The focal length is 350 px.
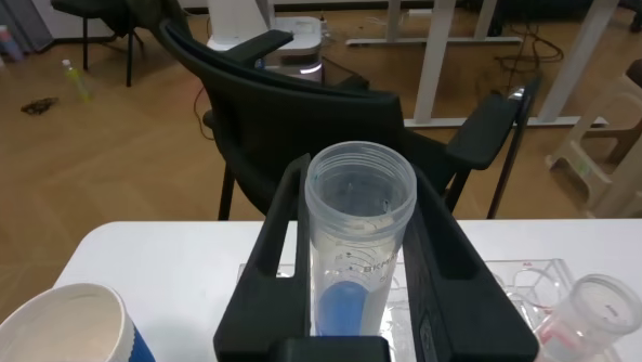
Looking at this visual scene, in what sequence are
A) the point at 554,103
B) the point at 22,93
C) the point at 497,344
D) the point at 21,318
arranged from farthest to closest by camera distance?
1. the point at 22,93
2. the point at 554,103
3. the point at 21,318
4. the point at 497,344

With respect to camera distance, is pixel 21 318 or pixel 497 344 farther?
pixel 21 318

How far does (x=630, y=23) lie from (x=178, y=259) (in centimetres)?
342.4

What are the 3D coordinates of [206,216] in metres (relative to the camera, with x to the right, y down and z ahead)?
(-0.429, 0.132, 1.304)

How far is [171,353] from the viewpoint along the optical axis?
0.903 feet

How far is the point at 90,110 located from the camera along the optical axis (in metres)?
1.849

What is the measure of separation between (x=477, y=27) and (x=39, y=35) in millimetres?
2967

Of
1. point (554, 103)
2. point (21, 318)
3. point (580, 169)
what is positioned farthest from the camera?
point (554, 103)

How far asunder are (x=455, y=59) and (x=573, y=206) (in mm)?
1220

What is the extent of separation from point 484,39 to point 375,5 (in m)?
0.973

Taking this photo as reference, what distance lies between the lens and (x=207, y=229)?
36.4 cm

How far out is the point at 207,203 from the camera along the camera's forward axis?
1.356 meters

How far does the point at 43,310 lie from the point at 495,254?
0.363 metres

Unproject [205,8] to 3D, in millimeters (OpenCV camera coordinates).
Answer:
(-952, -1419, 2868)

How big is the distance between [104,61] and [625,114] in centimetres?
296.0

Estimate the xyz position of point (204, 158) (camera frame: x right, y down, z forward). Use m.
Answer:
(-0.517, -0.098, 1.547)

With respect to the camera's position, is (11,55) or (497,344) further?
(11,55)

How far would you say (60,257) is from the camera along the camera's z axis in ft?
3.899

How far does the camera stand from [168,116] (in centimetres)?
178.9

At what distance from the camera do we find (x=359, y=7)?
9.401 feet

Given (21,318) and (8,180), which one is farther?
(8,180)

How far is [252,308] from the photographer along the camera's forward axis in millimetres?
81

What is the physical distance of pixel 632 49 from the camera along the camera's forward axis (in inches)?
87.82
